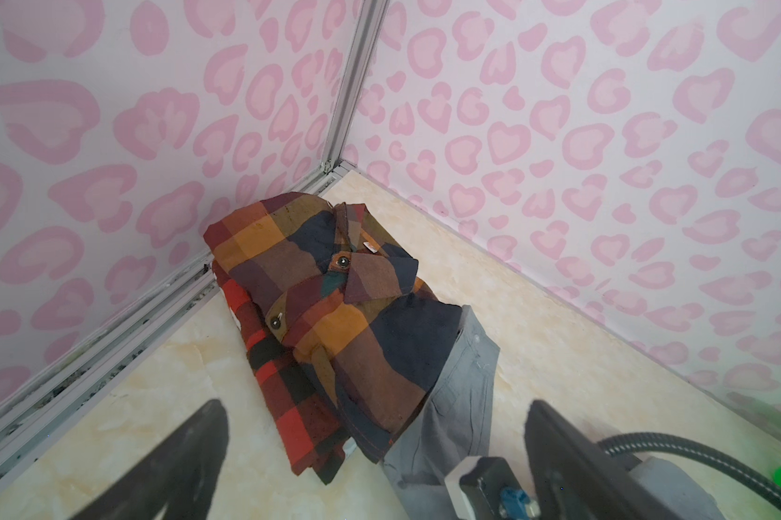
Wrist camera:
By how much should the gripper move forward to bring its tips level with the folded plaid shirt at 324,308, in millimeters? 197mm
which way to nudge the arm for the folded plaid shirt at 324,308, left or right left
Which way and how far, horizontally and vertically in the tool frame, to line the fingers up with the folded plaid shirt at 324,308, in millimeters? left 46mm and down 115mm
